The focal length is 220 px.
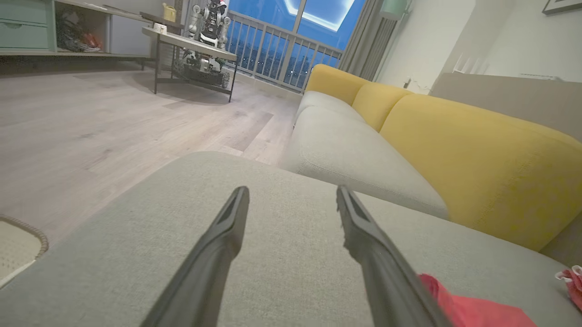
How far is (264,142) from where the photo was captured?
154.2 centimetres

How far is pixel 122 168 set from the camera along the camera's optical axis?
0.891 metres

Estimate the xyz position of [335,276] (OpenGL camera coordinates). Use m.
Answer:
(0.057, -0.149, -0.272)

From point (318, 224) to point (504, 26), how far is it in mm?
2106

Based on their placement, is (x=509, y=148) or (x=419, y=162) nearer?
(x=509, y=148)

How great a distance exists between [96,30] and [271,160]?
1.846m

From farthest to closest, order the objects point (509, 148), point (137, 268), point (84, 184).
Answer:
point (84, 184)
point (509, 148)
point (137, 268)

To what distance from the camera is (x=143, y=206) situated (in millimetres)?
295

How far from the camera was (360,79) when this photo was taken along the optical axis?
2497 millimetres

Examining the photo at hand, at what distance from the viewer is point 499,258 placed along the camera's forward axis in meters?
0.424

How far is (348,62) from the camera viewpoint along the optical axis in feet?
10.530

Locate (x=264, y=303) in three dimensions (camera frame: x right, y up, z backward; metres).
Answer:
(-0.026, -0.148, -0.219)

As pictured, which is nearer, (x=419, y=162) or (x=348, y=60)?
(x=419, y=162)

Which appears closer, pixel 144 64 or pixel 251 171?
pixel 251 171

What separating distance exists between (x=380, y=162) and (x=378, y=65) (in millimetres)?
2771

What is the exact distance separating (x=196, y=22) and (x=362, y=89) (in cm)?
189.3

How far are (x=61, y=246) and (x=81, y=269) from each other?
4.4cm

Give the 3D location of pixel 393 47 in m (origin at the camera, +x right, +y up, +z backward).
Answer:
(1.322, 1.399, -2.805)

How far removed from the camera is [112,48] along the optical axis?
1.787 metres

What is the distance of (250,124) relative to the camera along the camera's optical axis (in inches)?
70.54

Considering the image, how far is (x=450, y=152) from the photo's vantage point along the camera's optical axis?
85.8 cm

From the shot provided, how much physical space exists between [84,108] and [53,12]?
74.3cm

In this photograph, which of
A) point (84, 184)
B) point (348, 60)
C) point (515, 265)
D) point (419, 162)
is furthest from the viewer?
point (348, 60)
